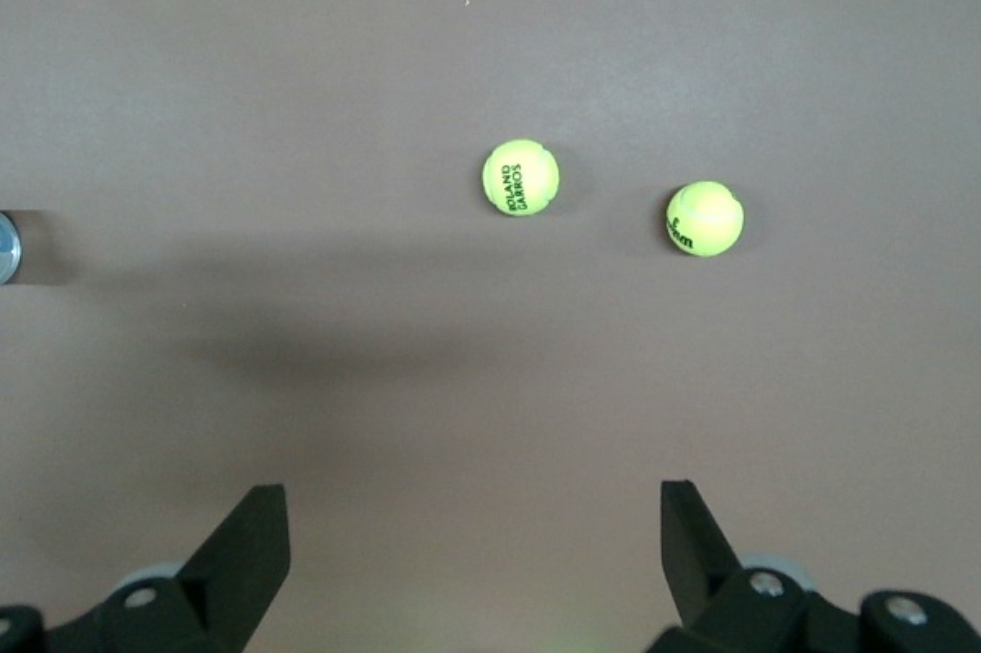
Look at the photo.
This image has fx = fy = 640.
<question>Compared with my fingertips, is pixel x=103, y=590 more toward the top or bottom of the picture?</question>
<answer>bottom</answer>
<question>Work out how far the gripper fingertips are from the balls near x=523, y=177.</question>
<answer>approx. 408 millimetres</answer>
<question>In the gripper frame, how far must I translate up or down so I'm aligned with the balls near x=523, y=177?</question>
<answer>88 millimetres up</answer>
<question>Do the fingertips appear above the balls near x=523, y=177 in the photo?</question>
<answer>no</answer>
